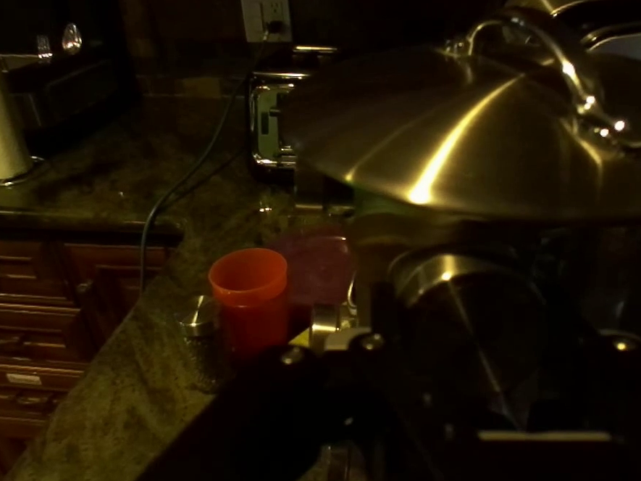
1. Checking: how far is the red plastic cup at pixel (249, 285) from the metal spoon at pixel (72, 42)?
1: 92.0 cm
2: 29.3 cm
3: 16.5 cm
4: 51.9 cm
1
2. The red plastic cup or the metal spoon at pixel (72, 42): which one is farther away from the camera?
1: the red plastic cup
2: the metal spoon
2
